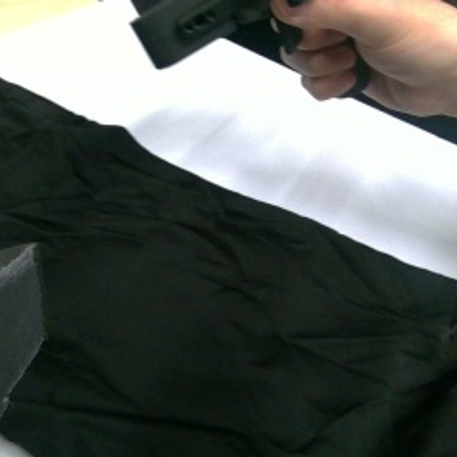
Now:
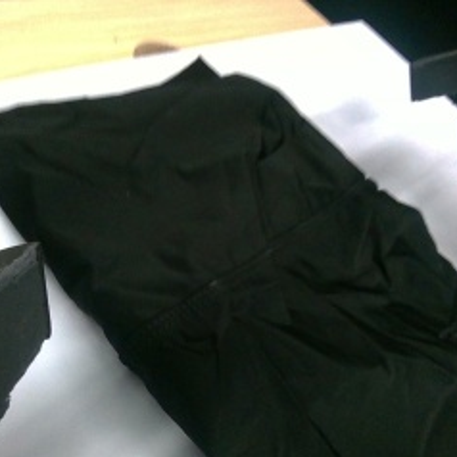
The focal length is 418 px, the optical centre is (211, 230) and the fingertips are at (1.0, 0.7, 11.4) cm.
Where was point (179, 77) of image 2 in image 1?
out of view
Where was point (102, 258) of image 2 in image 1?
out of view
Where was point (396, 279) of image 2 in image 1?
[99, 184]
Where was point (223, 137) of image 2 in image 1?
out of view
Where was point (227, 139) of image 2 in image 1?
out of view
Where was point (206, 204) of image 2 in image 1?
out of view
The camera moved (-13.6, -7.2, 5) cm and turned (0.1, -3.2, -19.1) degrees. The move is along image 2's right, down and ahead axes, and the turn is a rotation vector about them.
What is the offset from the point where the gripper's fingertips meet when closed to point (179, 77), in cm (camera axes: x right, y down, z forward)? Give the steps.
Match in image 1: out of view, so can't triangulate
Depth by eye: about 23.7 cm
Right of the camera = (x - centre x) * depth / focal length = (179 - 211) * 23.7 / 418 = -1.8 cm
Down from the camera = (y - centre y) * depth / focal length = (77 - 230) * 23.7 / 418 = -8.7 cm
Offset = (right, down, depth) - fingertips = (-1.8, -8.7, 23.7) - (1.0, 0.7, 11.4) = (-2.8, -9.4, 12.3) cm
Between the fingers? no
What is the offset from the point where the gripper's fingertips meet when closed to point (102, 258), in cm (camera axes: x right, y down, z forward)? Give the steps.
Match in image 1: out of view, so can't triangulate
Depth by eye: about 15.5 cm
Right of the camera = (x - centre x) * depth / focal length = (102 - 211) * 15.5 / 418 = -4.0 cm
Down from the camera = (y - centre y) * depth / focal length = (258 - 230) * 15.5 / 418 = 1.0 cm
Offset = (right, down, depth) - fingertips = (-4.0, 1.0, 15.5) - (1.0, 0.7, 11.4) = (-5.0, 0.3, 4.1) cm
Between the fingers? no
